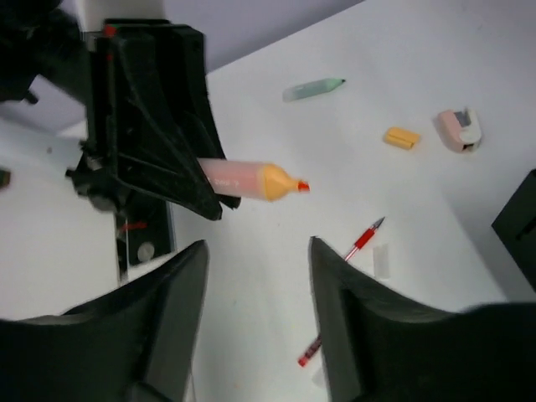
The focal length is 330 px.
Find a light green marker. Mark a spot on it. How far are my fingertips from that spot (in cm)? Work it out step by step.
Where the fingertips would meet: pixel (257, 246), depth ≈ 14.9 cm
Light green marker: pixel (313, 88), depth ≈ 54.9 cm
Ahead = object depth - fingertip depth = 54.9 - 14.9 = 40.0 cm
Right of the fingertips ≈ 7.8 cm
Down from the fingertips ≈ -21.0 cm
Distance = √(ahead² + right² + down²) = √(40.0² + 7.8² + (-21.0)²) = 45.8 cm
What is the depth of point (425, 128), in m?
0.47
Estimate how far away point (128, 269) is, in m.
0.52
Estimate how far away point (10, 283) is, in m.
0.59
